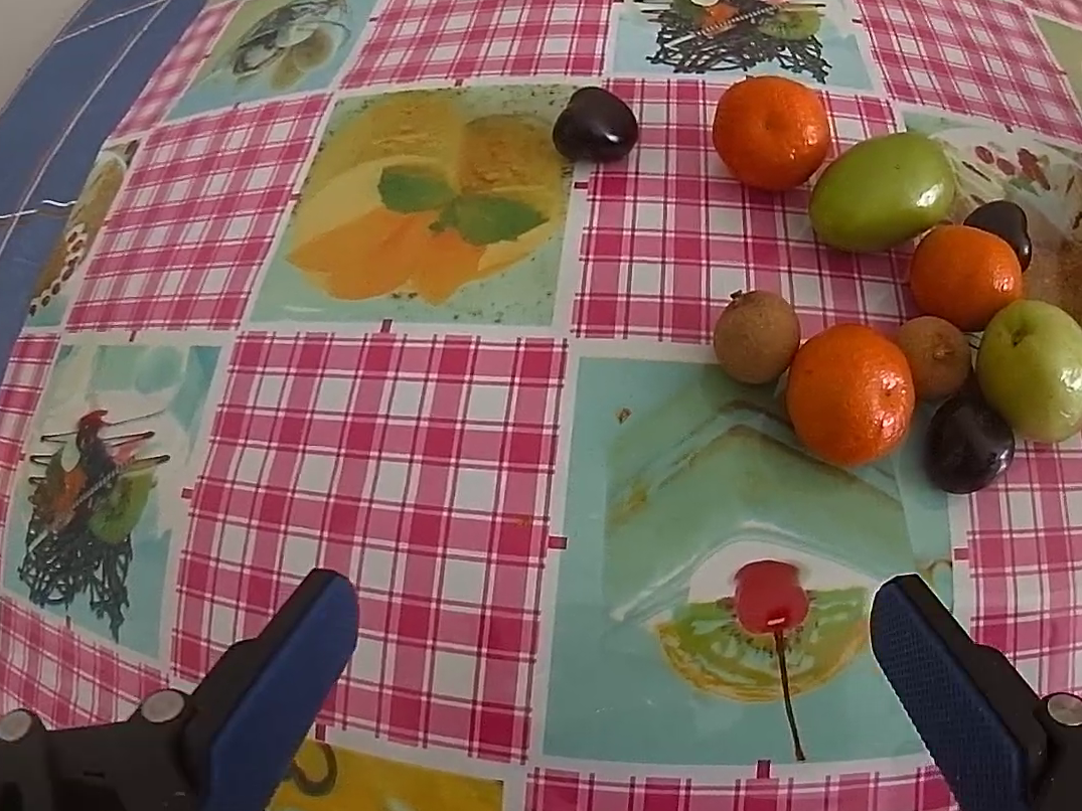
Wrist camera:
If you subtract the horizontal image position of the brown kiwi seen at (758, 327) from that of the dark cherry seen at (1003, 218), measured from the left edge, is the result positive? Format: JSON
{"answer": "yes"}

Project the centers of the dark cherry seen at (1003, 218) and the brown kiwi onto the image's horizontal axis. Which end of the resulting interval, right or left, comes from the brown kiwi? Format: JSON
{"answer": "left"}

